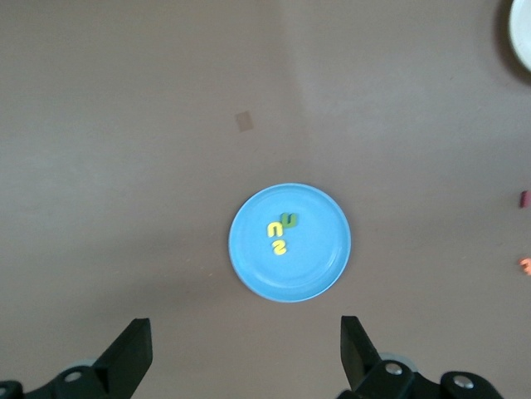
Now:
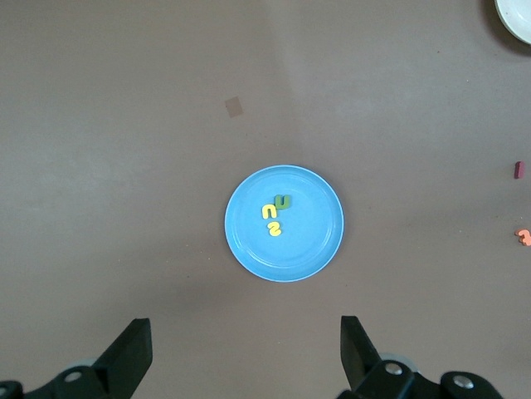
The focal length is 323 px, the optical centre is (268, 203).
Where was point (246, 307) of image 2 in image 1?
[245, 325]
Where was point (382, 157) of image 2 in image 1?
[391, 180]
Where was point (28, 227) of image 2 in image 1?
[22, 234]
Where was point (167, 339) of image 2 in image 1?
[162, 356]
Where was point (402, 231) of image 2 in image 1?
[408, 255]
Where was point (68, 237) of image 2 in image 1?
[64, 246]
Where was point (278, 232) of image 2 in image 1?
[283, 250]
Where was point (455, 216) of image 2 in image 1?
[460, 242]
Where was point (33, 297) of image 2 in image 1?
[23, 307]
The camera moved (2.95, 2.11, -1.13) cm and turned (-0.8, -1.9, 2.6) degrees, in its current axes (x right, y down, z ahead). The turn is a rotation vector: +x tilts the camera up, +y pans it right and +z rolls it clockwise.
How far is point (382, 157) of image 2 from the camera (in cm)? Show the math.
In image 1: (391, 180)
Lens distortion: small
With the camera's turn undone = (391, 180) rotated by (0.8, 1.9, -2.6) degrees = (402, 169)
Shift in x = 402 − 382 = 20 px
Pixels from centre = 402 − 268 = 134 px
Depth = (focal length × move right − pixels from centre × move ahead) / shift = (323 × 2.95 − 134 × (-1.13)) / 20 = (952.85 − (-151.42)) / 20 = 1104.27 / 20 = 55.2 cm
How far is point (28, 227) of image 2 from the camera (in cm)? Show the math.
In image 1: (22, 234)
Lens distortion: small
With the camera's turn undone = (22, 234) rotated by (0.8, 1.9, -2.6) degrees = (40, 239)
Shift in x = 40 − 28 = 12 px
Pixels from centre = 40 − 268 = -228 px
Depth = (focal length × move right − pixels from centre × move ahead) / shift = (323 × 2.95 − (-228) × (-1.13)) / 12 = (952.85 − 257.64) / 12 = 695.21 / 12 = 57.9 cm
